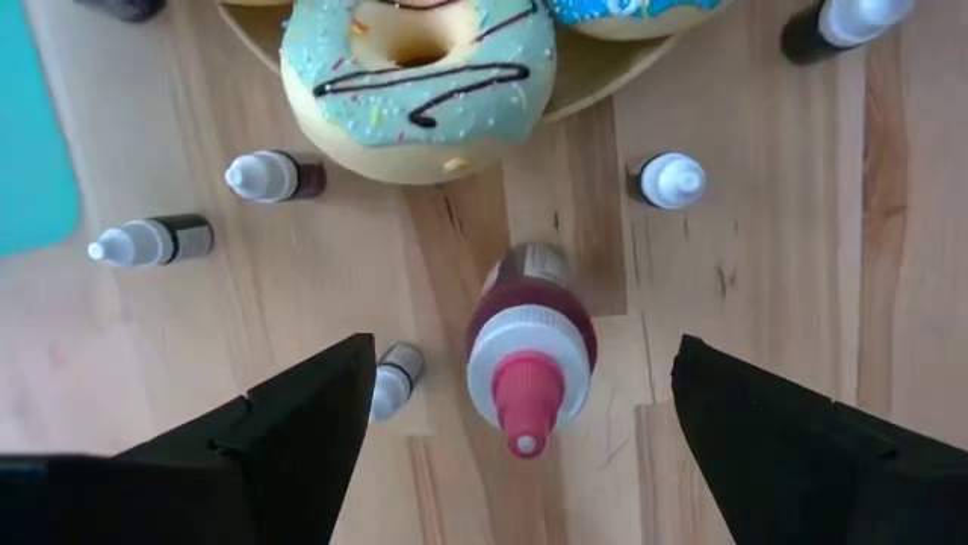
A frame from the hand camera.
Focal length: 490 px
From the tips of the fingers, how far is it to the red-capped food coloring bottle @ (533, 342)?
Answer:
approx 1.0 centimetres
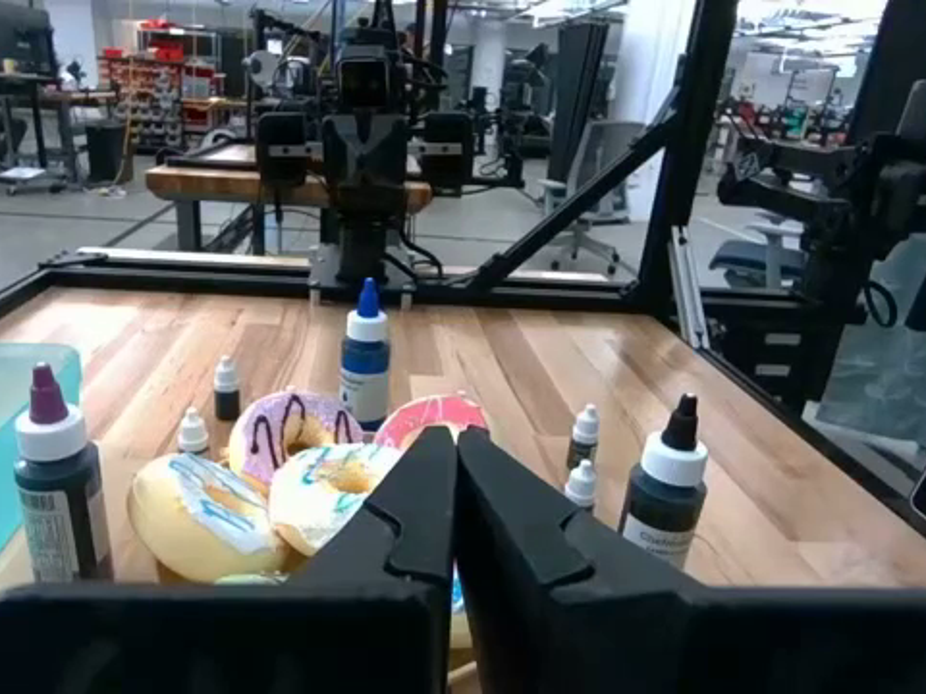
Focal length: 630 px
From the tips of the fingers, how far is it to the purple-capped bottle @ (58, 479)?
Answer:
approx 24.0 centimetres
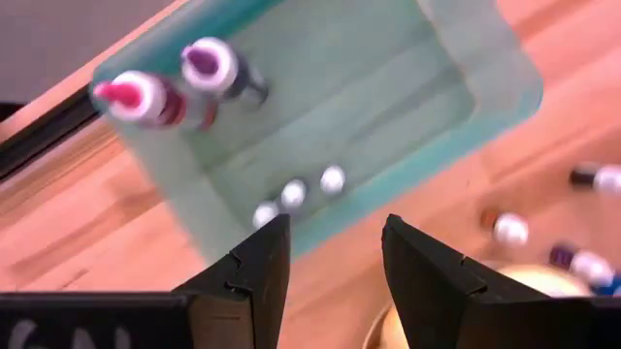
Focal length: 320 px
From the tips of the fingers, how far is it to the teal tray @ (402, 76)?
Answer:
approx 19.7 centimetres
